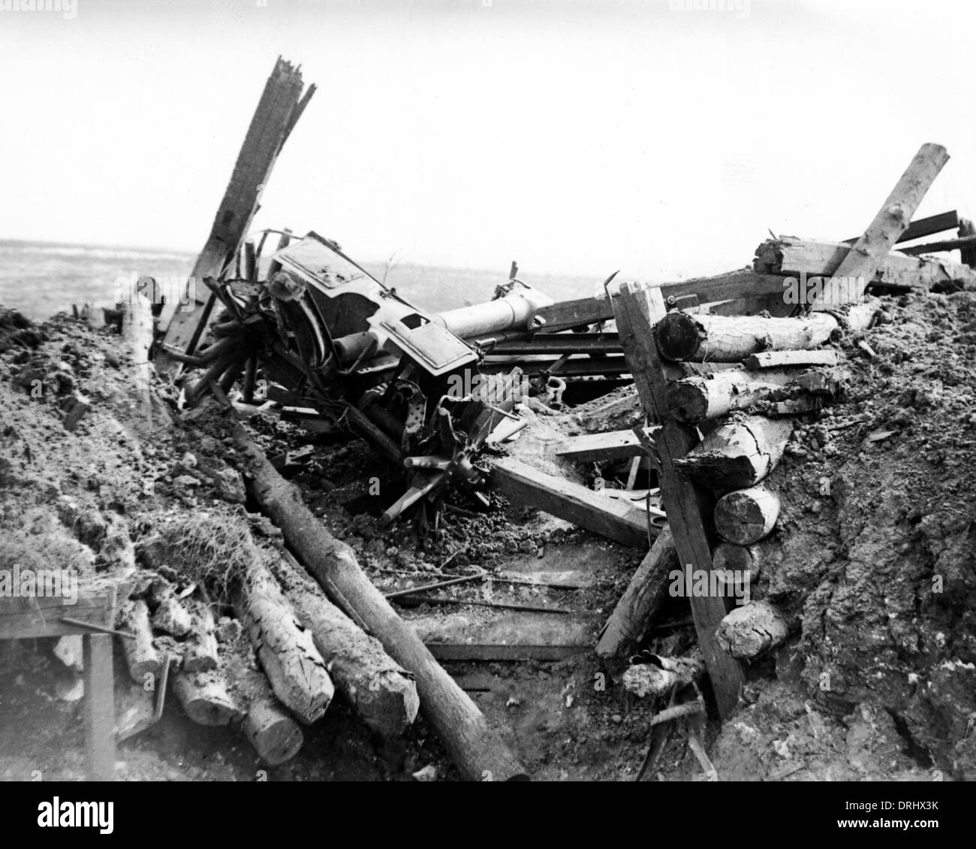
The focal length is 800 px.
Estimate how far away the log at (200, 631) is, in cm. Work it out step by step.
Edge pixels: (204, 602), (199, 672)
Real size ≈ 37.6 cm
Apparent size = √((204 − 199)² + (672 − 602)²) = 70 px
Distance = focal length × real size ÷ apparent size = 800 × 37.6 ÷ 70 = 429.7 cm
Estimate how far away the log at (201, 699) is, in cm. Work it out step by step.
Edge pixels: (173, 678), (238, 715)
Real size ≈ 38.3 cm
Apparent size = √((238 − 173)² + (715 − 678)²) = 75 px
Distance = focal length × real size ÷ apparent size = 800 × 38.3 ÷ 75 = 408.5 cm
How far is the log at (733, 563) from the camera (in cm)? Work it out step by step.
Edge pixels: (714, 551), (760, 568)
Real size ≈ 27.3 cm
Apparent size = √((760 − 714)² + (568 − 551)²) = 49 px
Distance = focal length × real size ÷ apparent size = 800 × 27.3 ÷ 49 = 445.7 cm
